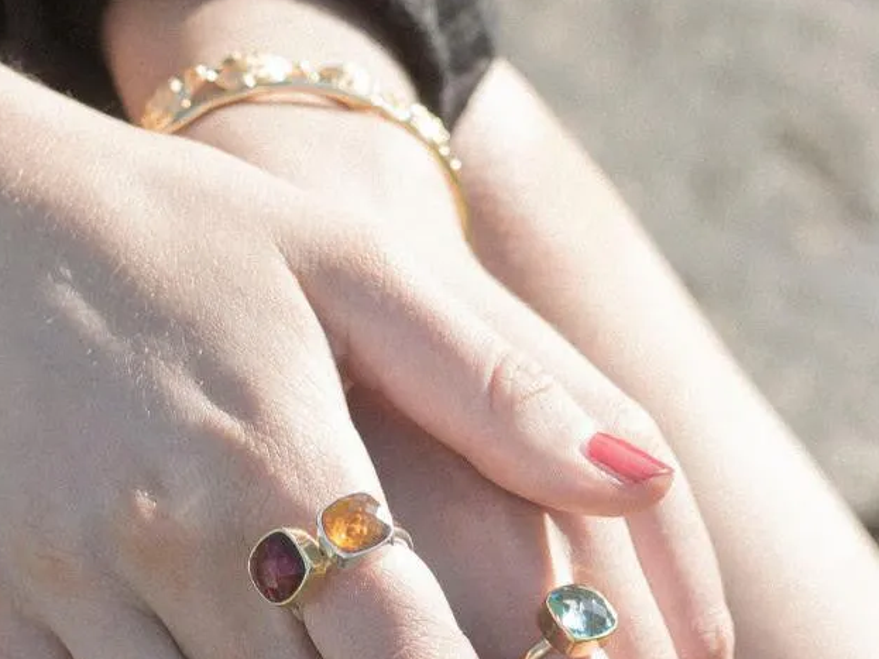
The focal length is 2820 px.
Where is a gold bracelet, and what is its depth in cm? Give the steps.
Position in the image: (296, 82)
Endpoints: (167, 82), (449, 134)
Size in the image = √((449 - 167)² + (134 - 82)²) = 287 px
Real size ≈ 5.4 cm
Distance = focal length × real size / size in the image = 2820 × 5.4 / 287 = 53.1 cm
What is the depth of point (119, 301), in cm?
45.0
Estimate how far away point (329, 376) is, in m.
0.447
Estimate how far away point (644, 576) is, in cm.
46.3
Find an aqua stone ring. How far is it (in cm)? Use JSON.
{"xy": [569, 627], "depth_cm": 44.1}
